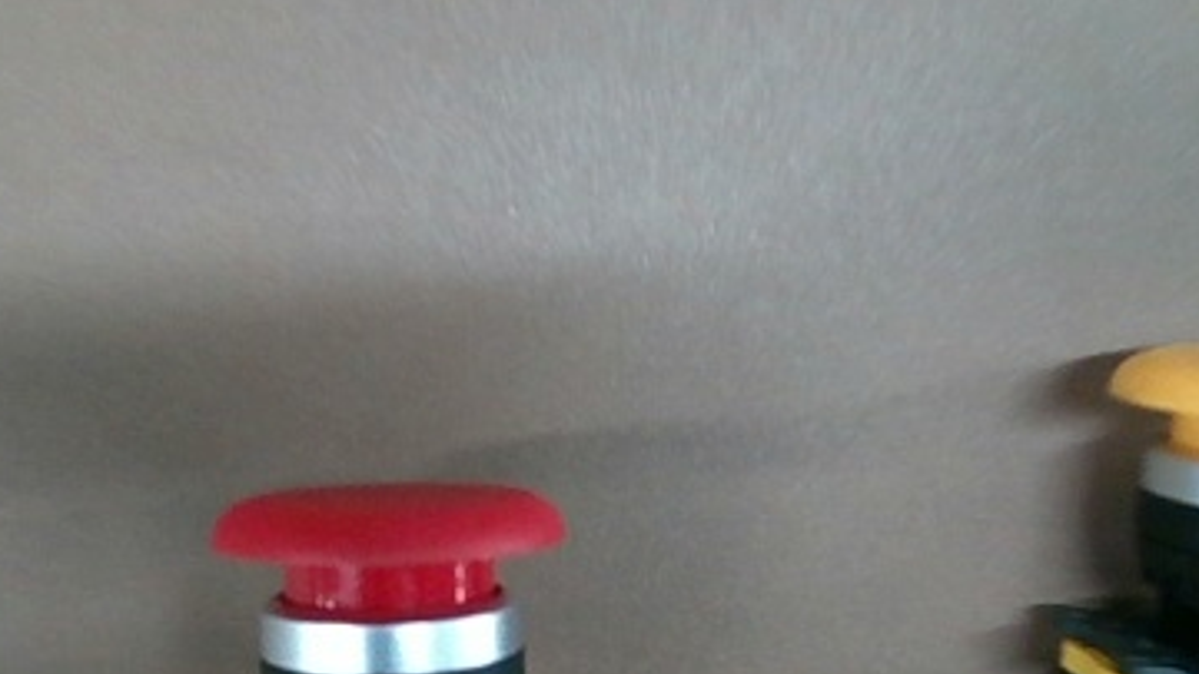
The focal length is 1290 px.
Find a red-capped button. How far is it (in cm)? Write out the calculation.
Pixel: (373, 552)
Opposite edges: (217, 551), (543, 551)
Size in the image = 543 - 217 = 326 px
Physical size ≈ 3.5 cm
Distance from the camera = focal length · physical size / size in the image = 1290 · 3.5 / 326 = 13.8 cm
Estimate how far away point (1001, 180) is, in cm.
17.2
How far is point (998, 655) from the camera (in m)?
0.182
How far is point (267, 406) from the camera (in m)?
0.173
